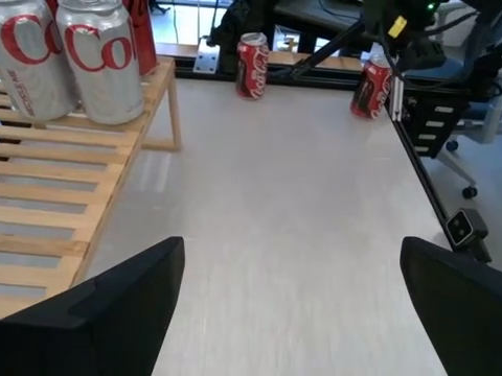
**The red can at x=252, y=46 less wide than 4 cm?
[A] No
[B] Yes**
A

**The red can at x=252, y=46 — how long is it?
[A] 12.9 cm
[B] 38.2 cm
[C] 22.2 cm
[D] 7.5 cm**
A

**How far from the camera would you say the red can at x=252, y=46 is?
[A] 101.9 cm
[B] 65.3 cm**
B

